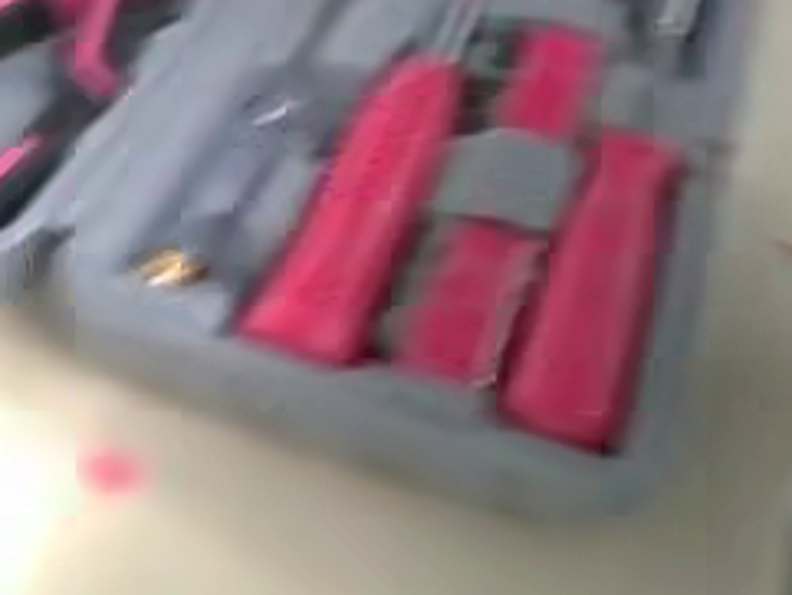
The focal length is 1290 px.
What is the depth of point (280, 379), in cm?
22.9
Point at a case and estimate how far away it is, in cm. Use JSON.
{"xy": [297, 8], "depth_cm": 31.9}
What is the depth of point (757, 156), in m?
0.308
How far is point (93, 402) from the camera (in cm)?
23.7
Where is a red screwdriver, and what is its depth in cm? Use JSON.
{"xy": [320, 304], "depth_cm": 24.0}
